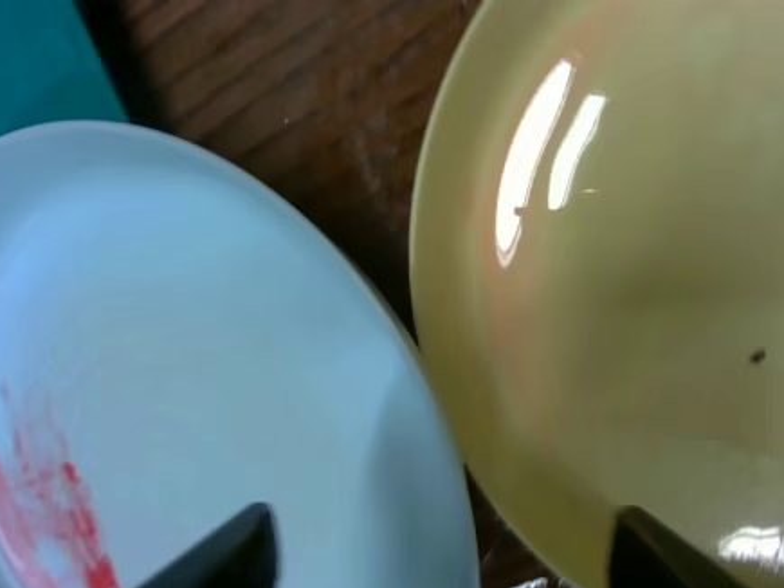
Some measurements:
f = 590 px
The axial distance from the jaws to the blue-white plate at <143, 397> is 0.07 m.
The gripper's remaining advance to be level with the yellow-green plate at <736, 271> is 0.05 m.
In this camera frame, the fingers aim at the yellow-green plate at <736, 271> once they move up.
In the left-right direction, the blue-white plate at <143, 397> is displaced from the claw by 0.08 m left.
